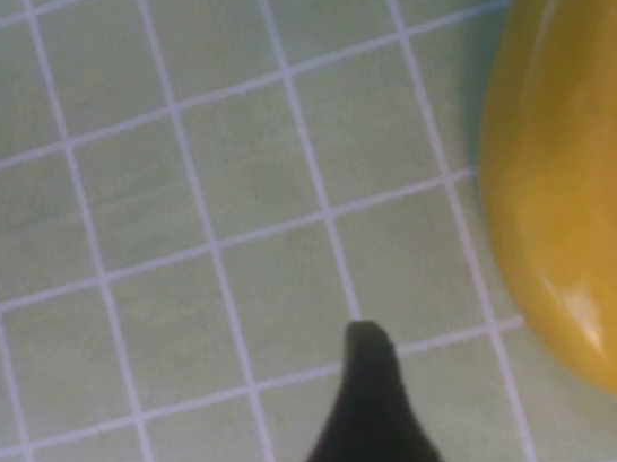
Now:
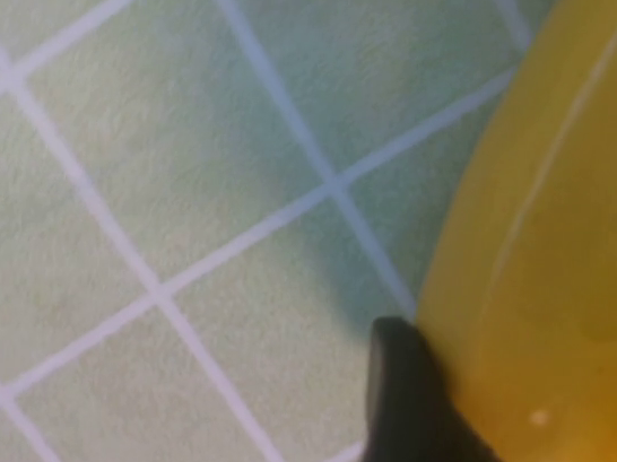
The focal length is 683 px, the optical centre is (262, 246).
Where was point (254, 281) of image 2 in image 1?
out of view
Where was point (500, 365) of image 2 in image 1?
out of view
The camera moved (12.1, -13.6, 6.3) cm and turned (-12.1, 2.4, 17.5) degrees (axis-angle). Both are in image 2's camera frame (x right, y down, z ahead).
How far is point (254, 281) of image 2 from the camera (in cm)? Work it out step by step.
Same point in image 1: out of view, so can't triangulate
Estimated depth ≈ 14.9 cm
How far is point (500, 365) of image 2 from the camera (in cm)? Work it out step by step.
Same point in image 1: out of view, so can't triangulate
Estimated depth ≈ 10.4 cm
